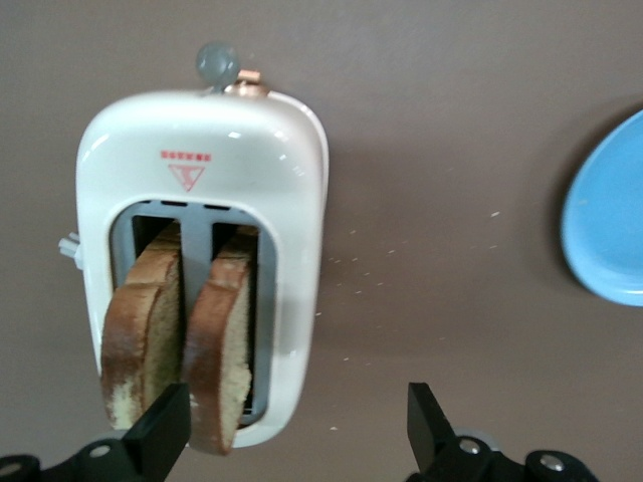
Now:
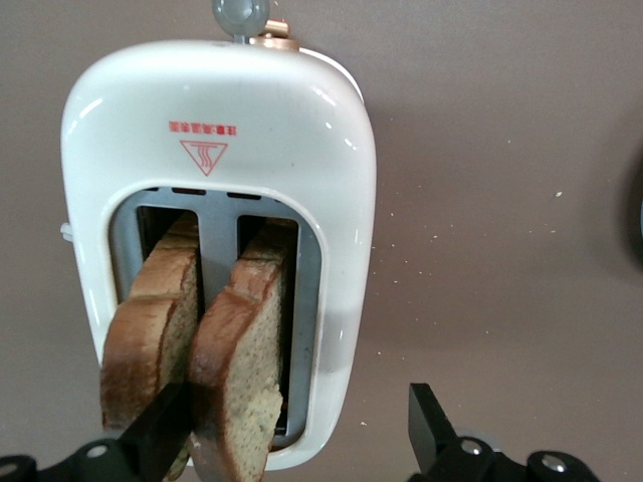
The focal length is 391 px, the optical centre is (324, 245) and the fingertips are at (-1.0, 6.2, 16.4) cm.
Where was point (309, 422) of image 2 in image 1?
[271, 399]
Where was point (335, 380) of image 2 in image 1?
[292, 361]
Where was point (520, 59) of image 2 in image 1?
[455, 102]
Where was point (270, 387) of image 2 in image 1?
[241, 365]
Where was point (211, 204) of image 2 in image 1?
[191, 213]
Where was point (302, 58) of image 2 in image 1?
[264, 104]
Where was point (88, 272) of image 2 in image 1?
[92, 269]
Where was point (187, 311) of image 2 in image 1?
[170, 299]
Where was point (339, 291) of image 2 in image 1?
[293, 284]
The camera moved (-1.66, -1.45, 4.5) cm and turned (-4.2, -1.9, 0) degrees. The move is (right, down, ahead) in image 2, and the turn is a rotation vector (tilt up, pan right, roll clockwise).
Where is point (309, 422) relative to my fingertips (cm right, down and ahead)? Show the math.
Same point in image 1: (271, 399)
Lens distortion: small
Without the rotation = (271, 399) rotated by (4.2, 1.9, 0) degrees = (285, 366)
Shift in y = 366 - 422 = -56 px
Pixels from centre = 366 - 245 = 121 px
Depth = (focal length * move down - pixels from centre * move ahead) / shift = (391 * (-1.45) - 121 * 4.5) / (-56) = (-566.95 - 544.5) / (-56) = -1111.45 / (-56) = 19.8 cm
Right of the camera = (x - centre x) * depth / focal length = (309 - 324) * 19.8 / 391 = -0.8 cm
Down from the camera = (y - centre y) * depth / focal length = (422 - 245) * 19.8 / 391 = 9.0 cm
Offset = (right, down, depth) - fingertips = (-0.8, 9.0, 19.8) - (-1.0, 6.2, 16.4) = (0.2, 2.8, 3.4) cm
Would the fingertips close on that exact spot? no
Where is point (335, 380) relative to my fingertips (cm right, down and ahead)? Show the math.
Same point in image 1: (292, 361)
Lens distortion: small
Without the rotation = (292, 361) rotated by (4.2, 1.9, 0) degrees = (306, 330)
Shift in y = 330 - 380 = -50 px
Pixels from centre = 330 - 245 = 85 px
Depth = (focal length * move down - pixels from centre * move ahead) / shift = (391 * (-1.45) - 85 * 4.5) / (-50) = (-566.95 - 382.5) / (-50) = -949.45 / (-50) = 19.0 cm
Right of the camera = (x - centre x) * depth / focal length = (335 - 324) * 19.0 / 391 = 0.5 cm
Down from the camera = (y - centre y) * depth / focal length = (380 - 245) * 19.0 / 391 = 6.6 cm
Offset = (right, down, depth) - fingertips = (0.5, 6.6, 19.0) - (-1.0, 6.2, 16.4) = (1.5, 0.4, 2.6) cm
Would the fingertips close on that exact spot? no
